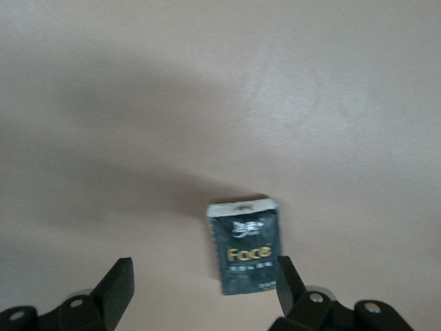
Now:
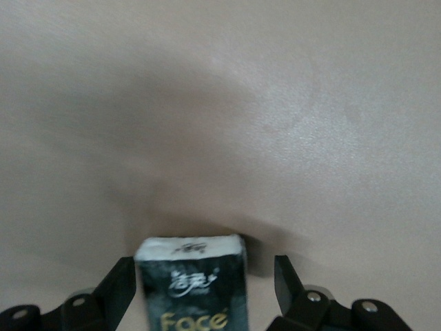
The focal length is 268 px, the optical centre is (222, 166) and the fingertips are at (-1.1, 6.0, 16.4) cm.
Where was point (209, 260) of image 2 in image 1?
[257, 213]
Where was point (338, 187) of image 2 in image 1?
[337, 161]
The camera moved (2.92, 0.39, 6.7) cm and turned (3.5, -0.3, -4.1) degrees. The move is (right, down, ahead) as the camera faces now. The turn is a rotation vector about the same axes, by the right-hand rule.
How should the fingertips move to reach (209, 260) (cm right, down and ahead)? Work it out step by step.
In image 1: (257, 213)
Lens distortion: small
Without the rotation = (257, 213) rotated by (-3.5, 0.3, 4.1) degrees = (255, 233)
Disparity in x = 255 - 209 = 46 px
Pixels from centre = 255 - 222 = 33 px
Depth = (focal length * move right - pixels from centre * move ahead) / disparity = (268 * 2.92 - 33 * 6.7) / 46 = (782.56 - 221.1) / 46 = 561.46 / 46 = 12.2 cm
Right of the camera = (x - centre x) * depth / focal length = (209 - 222) * 12.2 / 268 = -0.6 cm
Down from the camera = (y - centre y) * depth / focal length = (260 - 166) * 12.2 / 268 = 4.3 cm
From the fingertips = (right, down, depth) - fingertips = (-0.6, 4.3, 12.2) - (-1.1, 6.0, 16.4) = (0.5, -1.7, -4.2) cm
Would closing now pinch that exact spot? no
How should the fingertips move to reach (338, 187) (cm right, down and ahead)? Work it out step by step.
In image 1: (337, 161)
Lens distortion: small
Without the rotation = (337, 161) rotated by (-3.5, 0.3, 4.1) degrees = (338, 186)
Disparity in y = 186 - 187 = -1 px, too small to triangulate
Depth ~ 14.4 cm
Right of the camera = (x - centre x) * depth / focal length = (338 - 222) * 14.4 / 268 = 6.2 cm
Down from the camera = (y - centre y) * depth / focal length = (187 - 166) * 14.4 / 268 = 1.1 cm
From the fingertips = (right, down, depth) - fingertips = (6.2, 1.1, 14.4) - (-1.1, 6.0, 16.4) = (7.3, -4.9, -2.0) cm
Would closing now pinch that exact spot? no
